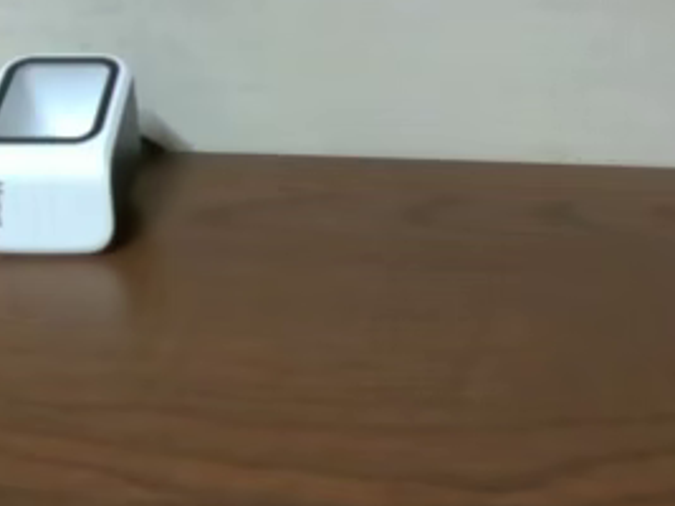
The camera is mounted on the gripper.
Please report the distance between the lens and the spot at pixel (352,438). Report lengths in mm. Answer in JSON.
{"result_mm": 353}

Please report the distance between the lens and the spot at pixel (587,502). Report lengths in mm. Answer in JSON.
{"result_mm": 317}

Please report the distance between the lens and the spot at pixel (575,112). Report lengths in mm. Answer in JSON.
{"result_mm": 582}

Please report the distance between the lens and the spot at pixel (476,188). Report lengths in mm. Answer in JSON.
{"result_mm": 566}

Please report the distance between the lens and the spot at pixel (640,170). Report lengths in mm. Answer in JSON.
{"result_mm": 592}

